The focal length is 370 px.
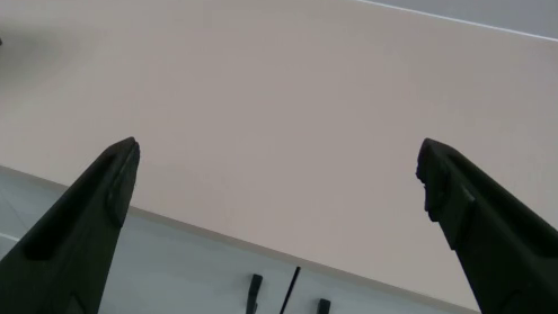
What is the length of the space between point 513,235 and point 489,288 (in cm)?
1.5

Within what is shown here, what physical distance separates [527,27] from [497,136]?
0.365 meters

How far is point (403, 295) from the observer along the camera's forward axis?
0.338 m

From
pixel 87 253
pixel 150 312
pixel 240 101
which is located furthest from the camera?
pixel 150 312

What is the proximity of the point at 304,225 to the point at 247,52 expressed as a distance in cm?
30.5

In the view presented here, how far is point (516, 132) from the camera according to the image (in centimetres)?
50.9

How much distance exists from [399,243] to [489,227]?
289mm

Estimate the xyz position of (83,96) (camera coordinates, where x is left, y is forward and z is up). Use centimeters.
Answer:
(23.9, 44.2, 7.5)

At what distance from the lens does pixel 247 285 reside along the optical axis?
0.438m

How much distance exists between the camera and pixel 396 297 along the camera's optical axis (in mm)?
349

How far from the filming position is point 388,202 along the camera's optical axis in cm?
39.4

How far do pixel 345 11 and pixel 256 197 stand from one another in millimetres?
471

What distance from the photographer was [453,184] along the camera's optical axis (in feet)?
0.342

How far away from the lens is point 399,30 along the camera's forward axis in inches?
26.47

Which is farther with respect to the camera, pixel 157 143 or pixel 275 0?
pixel 275 0

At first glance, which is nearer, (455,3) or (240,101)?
(240,101)

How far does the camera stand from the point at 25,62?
18.74 inches

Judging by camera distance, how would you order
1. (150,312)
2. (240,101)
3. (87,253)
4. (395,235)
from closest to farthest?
(87,253)
(395,235)
(240,101)
(150,312)

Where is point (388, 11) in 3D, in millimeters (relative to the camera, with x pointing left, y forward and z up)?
(-208, 721, 277)

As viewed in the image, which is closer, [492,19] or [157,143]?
[157,143]

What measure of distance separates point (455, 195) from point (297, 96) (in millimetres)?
403

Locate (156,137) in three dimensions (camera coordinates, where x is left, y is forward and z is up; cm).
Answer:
(13.7, 40.8, 2.1)

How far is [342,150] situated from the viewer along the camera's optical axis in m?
0.437
